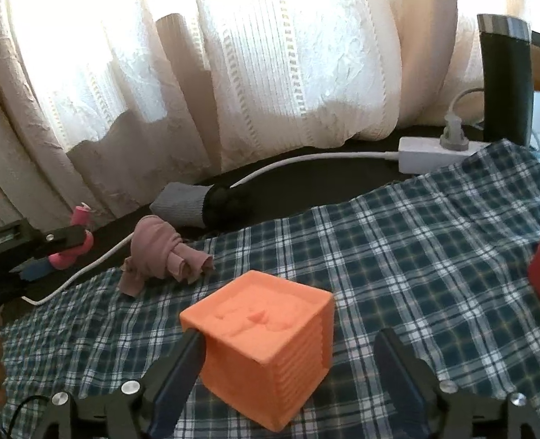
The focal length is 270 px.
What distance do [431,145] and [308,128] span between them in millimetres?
149

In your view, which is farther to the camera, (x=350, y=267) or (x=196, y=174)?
(x=196, y=174)

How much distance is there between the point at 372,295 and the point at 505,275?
10.1 cm

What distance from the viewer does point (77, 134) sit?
1.093 feet

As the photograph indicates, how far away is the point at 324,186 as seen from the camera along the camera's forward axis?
290 millimetres

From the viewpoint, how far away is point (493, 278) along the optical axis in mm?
135

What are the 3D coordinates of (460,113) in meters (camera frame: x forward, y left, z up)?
(0.285, -0.254, 0.159)

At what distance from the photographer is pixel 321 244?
22.3 centimetres

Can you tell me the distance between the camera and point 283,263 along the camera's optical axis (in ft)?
0.720

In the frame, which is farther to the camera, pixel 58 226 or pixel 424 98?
pixel 58 226

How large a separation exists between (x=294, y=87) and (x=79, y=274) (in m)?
0.379

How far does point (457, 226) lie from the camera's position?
0.185m

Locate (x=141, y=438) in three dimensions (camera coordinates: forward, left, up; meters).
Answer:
(0.044, 0.034, -0.051)

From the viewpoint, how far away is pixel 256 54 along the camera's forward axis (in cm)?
25.0

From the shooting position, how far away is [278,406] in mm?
93

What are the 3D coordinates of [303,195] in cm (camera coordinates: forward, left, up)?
(28.9, -3.6, 2.6)

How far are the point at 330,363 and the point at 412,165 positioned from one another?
0.753 feet

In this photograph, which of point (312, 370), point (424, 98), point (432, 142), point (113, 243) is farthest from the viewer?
point (113, 243)

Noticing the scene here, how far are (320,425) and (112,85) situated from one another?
44.5cm

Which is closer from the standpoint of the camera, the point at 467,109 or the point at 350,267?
the point at 350,267

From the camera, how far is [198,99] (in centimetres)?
33.5

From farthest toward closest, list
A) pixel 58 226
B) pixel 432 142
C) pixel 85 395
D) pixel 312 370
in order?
pixel 58 226, pixel 432 142, pixel 85 395, pixel 312 370

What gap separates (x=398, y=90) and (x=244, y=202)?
0.235 m
